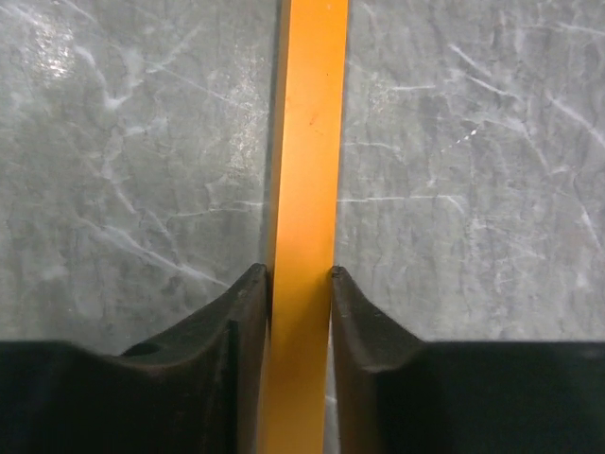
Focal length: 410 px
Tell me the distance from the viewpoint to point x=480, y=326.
Roughly 188 mm

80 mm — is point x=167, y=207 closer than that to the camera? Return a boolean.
False

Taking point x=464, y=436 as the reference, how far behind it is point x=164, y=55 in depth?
Roughly 122 mm

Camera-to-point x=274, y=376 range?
Roughly 131 mm

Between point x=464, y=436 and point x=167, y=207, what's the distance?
Roughly 142 mm

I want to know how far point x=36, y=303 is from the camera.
Roughly 148 mm

